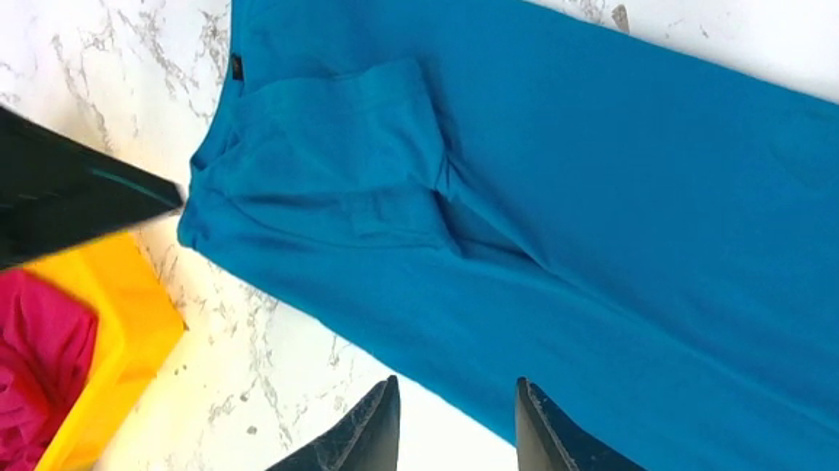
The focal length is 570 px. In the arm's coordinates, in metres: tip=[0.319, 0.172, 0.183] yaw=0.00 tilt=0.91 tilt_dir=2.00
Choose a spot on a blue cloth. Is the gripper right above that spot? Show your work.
Blue cloth: at (502, 189)
Going straight down, the gripper lands at: (612, 336)
Error right in the image ≈ -0.059 m
Error up in the image ≈ 0.080 m
Image right, in the arm's axes = (cos(yaw), sin(yaw)) = (cos(0.00), sin(0.00)) = (1.000, 0.000)
Image up, in the arm's axes = (-sin(yaw), cos(yaw)) = (0.000, 1.000)
Move = error right × image right + error up × image up = -0.059 × (1.000, 0.000) + 0.080 × (0.000, 1.000) = (-0.059, 0.080) m
Goal = tip + move = (0.319, 0.172) + (-0.059, 0.080) = (0.260, 0.252) m
Length of the move = √((-0.059)² + 0.080²) = 0.099 m
Lined up (within 0.02 m)? 0.099 ≥ 0.02, so no
